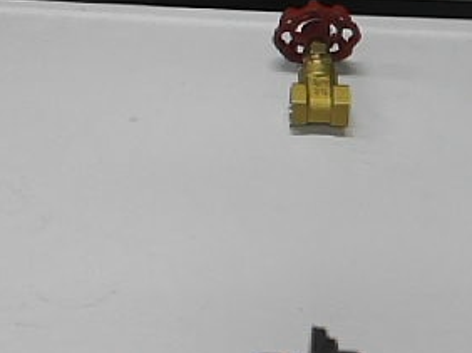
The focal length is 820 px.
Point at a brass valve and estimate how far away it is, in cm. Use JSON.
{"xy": [315, 34], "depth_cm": 49.2}
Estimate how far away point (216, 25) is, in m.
0.540
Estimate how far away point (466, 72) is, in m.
0.525
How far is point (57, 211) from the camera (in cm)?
42.0
